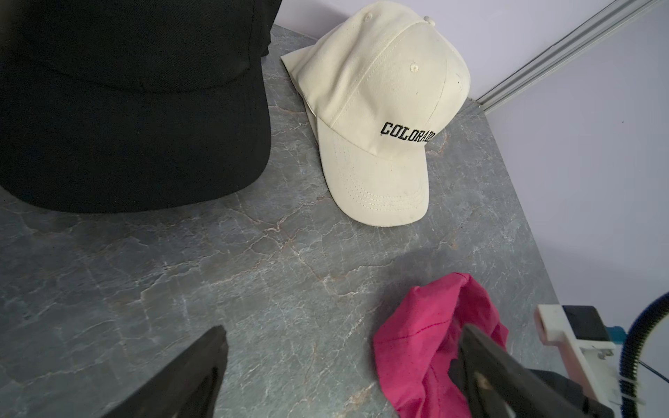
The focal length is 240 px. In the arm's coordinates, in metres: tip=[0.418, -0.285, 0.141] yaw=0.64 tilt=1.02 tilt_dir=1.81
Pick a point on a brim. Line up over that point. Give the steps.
Brim: at (101, 148)
Spot straight below the gripper: (258, 330)
Offset right in the image ≈ -0.119 m
Offset up in the image ≈ 0.098 m
Image right, in the arm's axes = (cos(yaw), sin(yaw)) = (cos(0.64), sin(0.64)) = (0.802, 0.597)
Image up, in the arm's axes = (-sin(yaw), cos(yaw)) = (-0.597, 0.802)
Move = offset right × image right + offset up × image up = -0.119 × (0.802, 0.597) + 0.098 × (-0.597, 0.802) = (-0.154, 0.008) m
Target = tip + move = (0.418, -0.285) + (-0.154, 0.008) = (0.264, -0.277) m
Distance to move = √((-0.154)² + 0.008²) = 0.154 m
Lined up already (within 0.02 m)? 0.154 ≥ 0.02, so no
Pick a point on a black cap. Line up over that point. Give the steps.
Black cap: at (136, 115)
Spot straight below the gripper: (258, 330)
Offset right in the image ≈ -0.108 m
Offset up in the image ≈ 0.126 m
Image right, in the arm's axes = (cos(yaw), sin(yaw)) = (cos(0.64), sin(0.64)) = (0.802, 0.597)
Image up, in the arm's axes = (-sin(yaw), cos(yaw)) = (-0.597, 0.802)
Move = offset right × image right + offset up × image up = -0.108 × (0.802, 0.597) + 0.126 × (-0.597, 0.802) = (-0.162, 0.037) m
Target = tip + move = (0.418, -0.285) + (-0.162, 0.037) = (0.256, -0.248) m
Distance to move = √((-0.162)² + 0.037²) = 0.166 m
Lined up already (within 0.02 m)? 0.166 ≥ 0.02, so no
